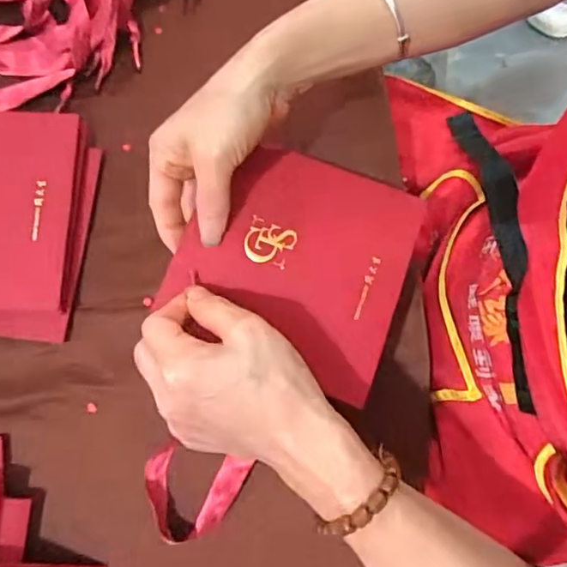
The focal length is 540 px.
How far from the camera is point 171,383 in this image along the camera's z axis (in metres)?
0.267

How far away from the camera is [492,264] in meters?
0.388

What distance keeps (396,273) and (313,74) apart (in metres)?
0.132

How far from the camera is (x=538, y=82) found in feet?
3.135

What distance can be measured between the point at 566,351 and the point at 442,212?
0.827 feet

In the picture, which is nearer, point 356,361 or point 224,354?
point 224,354

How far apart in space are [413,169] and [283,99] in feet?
0.798

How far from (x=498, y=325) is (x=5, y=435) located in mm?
333

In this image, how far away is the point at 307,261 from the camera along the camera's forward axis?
336 millimetres

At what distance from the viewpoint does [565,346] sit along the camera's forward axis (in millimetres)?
221

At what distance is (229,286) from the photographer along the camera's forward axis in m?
0.330

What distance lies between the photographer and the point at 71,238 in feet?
1.200

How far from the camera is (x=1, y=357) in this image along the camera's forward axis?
366 mm

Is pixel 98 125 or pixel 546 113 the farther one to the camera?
pixel 546 113

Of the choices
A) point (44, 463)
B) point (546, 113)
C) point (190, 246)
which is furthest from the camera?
point (546, 113)

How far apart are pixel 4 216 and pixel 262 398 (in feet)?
0.744

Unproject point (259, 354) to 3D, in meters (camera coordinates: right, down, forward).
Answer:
(-0.012, 0.033, 0.267)

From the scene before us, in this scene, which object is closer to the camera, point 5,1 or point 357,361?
point 357,361

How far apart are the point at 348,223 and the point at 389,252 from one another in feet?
0.102

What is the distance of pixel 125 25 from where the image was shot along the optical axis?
395 millimetres

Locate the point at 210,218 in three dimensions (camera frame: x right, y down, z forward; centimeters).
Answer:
(-4.4, -4.0, 31.5)

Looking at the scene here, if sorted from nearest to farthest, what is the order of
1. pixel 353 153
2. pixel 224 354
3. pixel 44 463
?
pixel 224 354, pixel 44 463, pixel 353 153

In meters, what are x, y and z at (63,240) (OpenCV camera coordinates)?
(-0.152, -0.031, 0.362)
